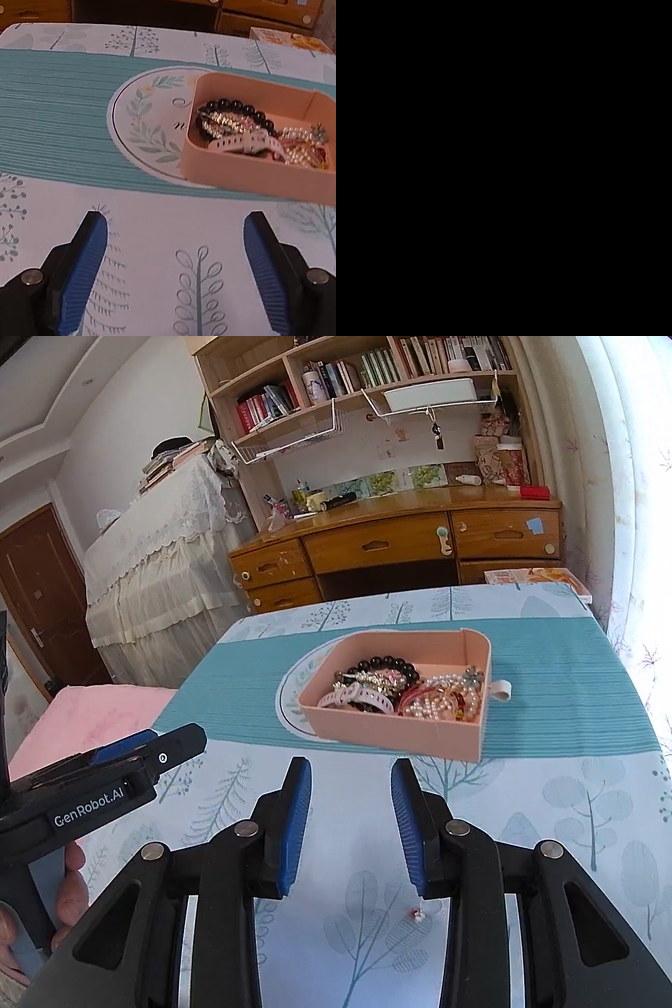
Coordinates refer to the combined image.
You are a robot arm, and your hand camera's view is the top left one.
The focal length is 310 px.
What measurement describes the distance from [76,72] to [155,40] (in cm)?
15.0

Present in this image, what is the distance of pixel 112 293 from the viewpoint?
0.212 meters

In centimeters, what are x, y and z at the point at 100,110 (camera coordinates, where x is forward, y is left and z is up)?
(33.7, 7.7, 6.5)

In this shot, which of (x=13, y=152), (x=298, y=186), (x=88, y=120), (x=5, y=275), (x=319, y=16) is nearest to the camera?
(x=5, y=275)

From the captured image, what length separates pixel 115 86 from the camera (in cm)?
36.9

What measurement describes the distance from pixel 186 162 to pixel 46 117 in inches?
6.68

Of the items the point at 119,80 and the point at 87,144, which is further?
the point at 119,80

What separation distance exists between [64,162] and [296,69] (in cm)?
38.2

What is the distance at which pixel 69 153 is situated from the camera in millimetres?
293

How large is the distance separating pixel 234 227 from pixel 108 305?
124mm

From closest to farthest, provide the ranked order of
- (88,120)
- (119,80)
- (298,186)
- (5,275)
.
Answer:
(5,275) → (298,186) → (88,120) → (119,80)

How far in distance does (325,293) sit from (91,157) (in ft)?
0.840

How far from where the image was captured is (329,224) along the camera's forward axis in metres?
0.265

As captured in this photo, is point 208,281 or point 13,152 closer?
point 208,281

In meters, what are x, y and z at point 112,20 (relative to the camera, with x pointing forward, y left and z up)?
(0.948, 0.196, 0.503)

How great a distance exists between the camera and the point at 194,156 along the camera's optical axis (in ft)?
0.850

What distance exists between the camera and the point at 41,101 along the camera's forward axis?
0.338m

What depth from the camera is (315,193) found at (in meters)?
0.269

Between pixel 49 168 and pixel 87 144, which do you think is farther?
pixel 87 144

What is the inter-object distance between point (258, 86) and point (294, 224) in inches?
6.48

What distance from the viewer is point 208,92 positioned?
0.340m

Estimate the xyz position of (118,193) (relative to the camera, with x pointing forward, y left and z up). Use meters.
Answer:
(0.270, 0.044, -0.023)

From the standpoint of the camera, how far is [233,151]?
252 mm
